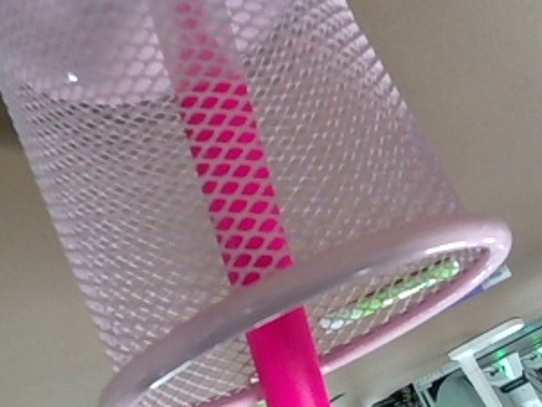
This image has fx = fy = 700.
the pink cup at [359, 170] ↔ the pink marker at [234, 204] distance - 2.2 cm
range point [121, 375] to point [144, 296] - 1.4 cm
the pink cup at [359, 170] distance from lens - 12.0 cm
